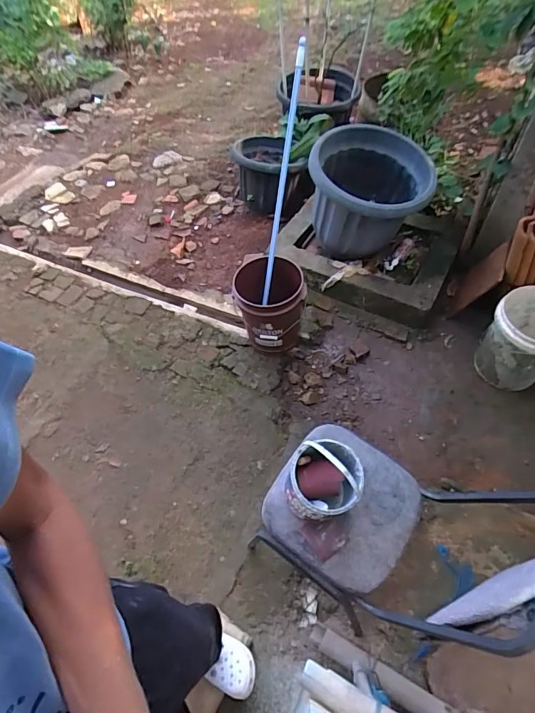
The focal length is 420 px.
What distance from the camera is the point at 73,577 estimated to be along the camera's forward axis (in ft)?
1.193

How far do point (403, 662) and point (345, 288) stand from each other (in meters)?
1.521

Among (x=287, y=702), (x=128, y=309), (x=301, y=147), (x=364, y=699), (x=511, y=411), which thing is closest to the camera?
(x=364, y=699)

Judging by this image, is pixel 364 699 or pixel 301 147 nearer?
pixel 364 699

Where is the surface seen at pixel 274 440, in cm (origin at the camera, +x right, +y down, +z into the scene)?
(3.1, 35.5, 174.4)

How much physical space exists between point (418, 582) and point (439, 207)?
76.04 inches

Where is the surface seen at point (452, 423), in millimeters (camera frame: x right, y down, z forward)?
(788, 284, 1769)

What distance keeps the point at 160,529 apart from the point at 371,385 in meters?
1.090

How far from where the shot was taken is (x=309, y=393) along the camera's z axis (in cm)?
192.6

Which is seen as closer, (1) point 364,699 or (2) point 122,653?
(2) point 122,653

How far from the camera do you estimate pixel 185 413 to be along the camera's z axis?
72.66 inches

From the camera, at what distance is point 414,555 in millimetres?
1511

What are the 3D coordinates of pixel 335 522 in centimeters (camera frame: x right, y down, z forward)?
(19.2, 46.9, 117.1)

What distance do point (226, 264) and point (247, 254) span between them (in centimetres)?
13.5

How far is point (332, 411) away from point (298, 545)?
0.818 meters

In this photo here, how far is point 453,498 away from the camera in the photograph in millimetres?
1178

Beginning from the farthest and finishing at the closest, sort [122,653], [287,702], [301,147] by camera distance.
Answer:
1. [301,147]
2. [287,702]
3. [122,653]

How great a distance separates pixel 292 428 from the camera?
1.787 meters

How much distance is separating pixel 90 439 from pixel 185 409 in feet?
1.374

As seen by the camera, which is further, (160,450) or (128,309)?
(128,309)

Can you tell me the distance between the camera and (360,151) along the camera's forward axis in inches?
84.56

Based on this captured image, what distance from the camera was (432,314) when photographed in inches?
81.38

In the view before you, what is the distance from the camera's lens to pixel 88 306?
2.215 metres
